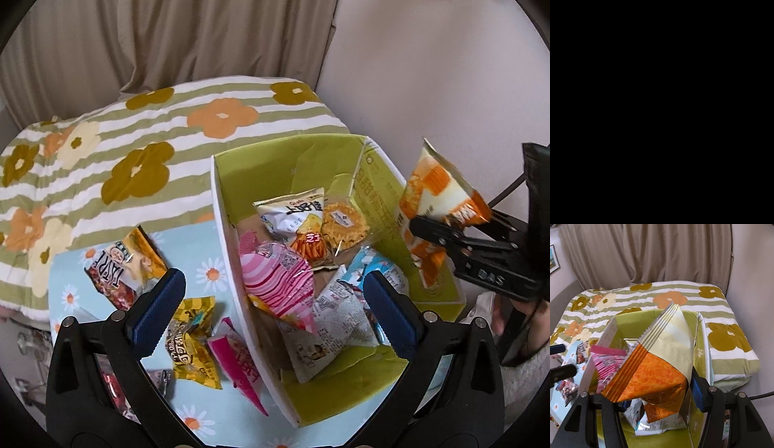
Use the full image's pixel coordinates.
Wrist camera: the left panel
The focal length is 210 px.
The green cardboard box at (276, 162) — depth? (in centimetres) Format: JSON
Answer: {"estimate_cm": 29.5}
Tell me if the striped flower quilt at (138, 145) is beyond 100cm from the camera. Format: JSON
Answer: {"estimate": false}
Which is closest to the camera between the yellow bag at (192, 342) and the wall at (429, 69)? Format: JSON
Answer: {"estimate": "yellow bag"}
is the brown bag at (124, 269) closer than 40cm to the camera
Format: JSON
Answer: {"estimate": true}
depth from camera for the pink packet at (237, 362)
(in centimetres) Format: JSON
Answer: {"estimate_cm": 16.4}
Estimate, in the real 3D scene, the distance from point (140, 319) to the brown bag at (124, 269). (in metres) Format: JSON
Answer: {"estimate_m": 0.218}
